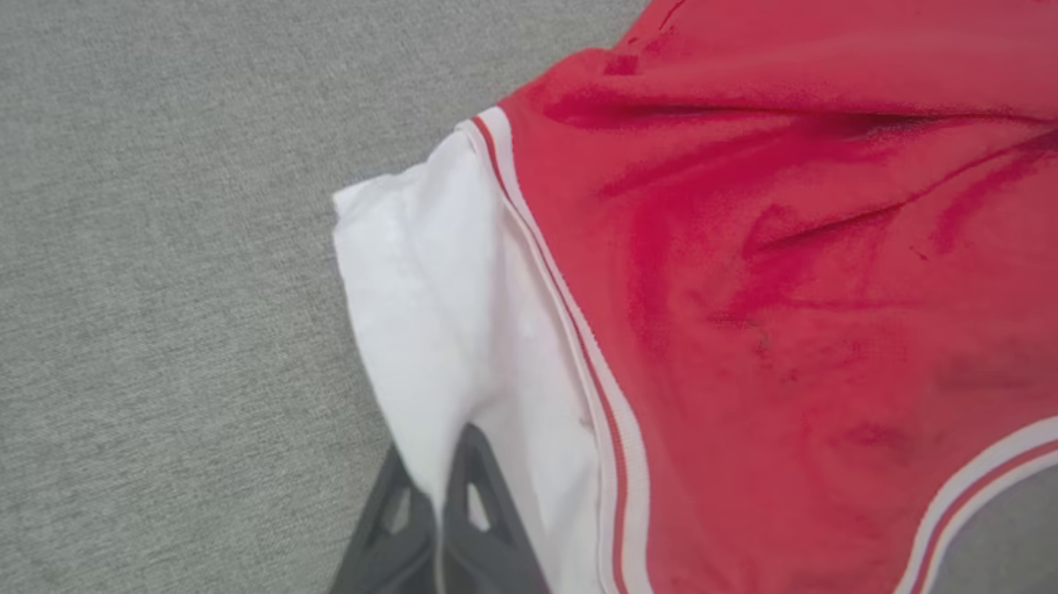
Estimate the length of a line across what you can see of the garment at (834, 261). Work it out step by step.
True size: about 22.0 cm
Edge pixels: (653, 2), (997, 493)
Size in pixels = sqrt((997 - 653)^2 + (493 - 2)^2) = 600 px
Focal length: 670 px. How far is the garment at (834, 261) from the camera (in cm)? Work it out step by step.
Depth = focal length * true size / size in pixels = 670 * 22.0 / 600 = 24.6 cm
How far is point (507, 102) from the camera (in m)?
0.215
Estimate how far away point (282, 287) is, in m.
0.201
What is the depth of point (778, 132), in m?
0.233
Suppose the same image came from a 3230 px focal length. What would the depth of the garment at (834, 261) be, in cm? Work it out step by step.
Depth = focal length * true size / size in pixels = 3230 * 22.0 / 600 = 118.4 cm
